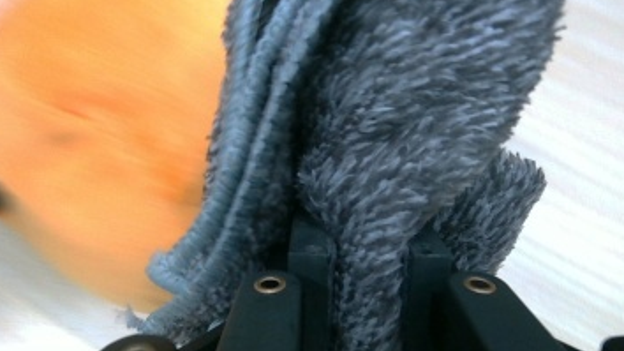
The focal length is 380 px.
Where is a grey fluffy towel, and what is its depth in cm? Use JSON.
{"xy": [381, 80], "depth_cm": 7.0}
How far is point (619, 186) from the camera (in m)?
0.203
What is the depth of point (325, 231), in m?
0.080
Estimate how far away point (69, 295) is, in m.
0.173
